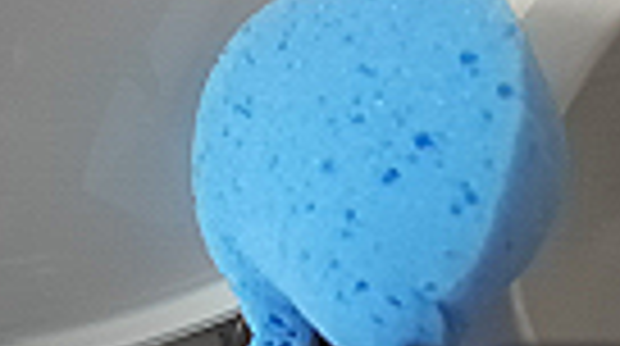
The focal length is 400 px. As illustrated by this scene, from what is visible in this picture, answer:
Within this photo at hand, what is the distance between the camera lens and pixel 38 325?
0.179 meters

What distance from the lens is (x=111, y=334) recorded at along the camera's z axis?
19.5cm

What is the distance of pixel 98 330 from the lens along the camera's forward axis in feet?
0.633

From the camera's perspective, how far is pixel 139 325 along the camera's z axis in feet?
0.658

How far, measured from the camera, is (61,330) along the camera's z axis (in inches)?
7.30
